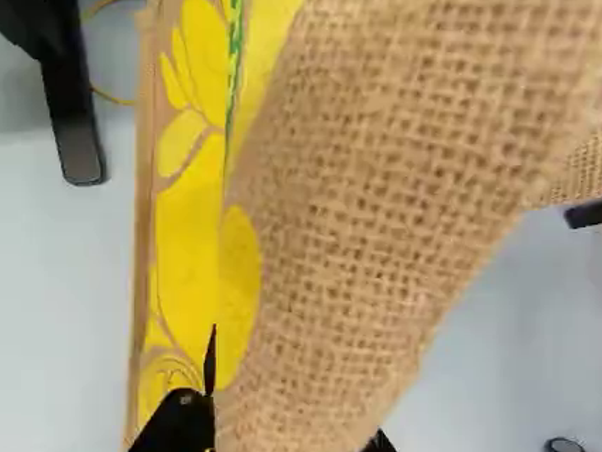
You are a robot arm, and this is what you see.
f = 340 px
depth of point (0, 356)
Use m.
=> Approx. 0.545m
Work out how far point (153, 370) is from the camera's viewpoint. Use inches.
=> Approx. 9.6in
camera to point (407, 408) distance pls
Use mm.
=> Approx. 703mm
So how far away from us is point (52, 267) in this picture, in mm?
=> Approx. 576mm
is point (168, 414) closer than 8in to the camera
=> Yes
